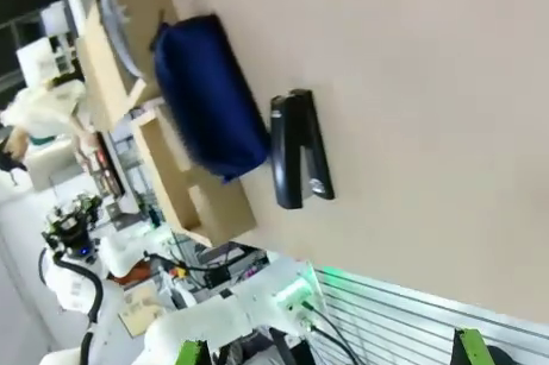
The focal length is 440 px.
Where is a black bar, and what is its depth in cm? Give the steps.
Pixel: (300, 165)
Endpoints: (271, 155), (323, 143)
Size in the image = sqrt((323 - 271)^2 + (155 - 143)^2) = 53 px
Physical size ≈ 5.4 cm
Distance from the camera = focal length * physical size / size in the image = 440 * 5.4 / 53 = 44.8 cm
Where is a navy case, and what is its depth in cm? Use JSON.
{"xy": [203, 98], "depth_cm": 50.2}
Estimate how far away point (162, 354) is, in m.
0.812
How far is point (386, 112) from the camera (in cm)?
33.3
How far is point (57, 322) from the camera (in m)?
5.154
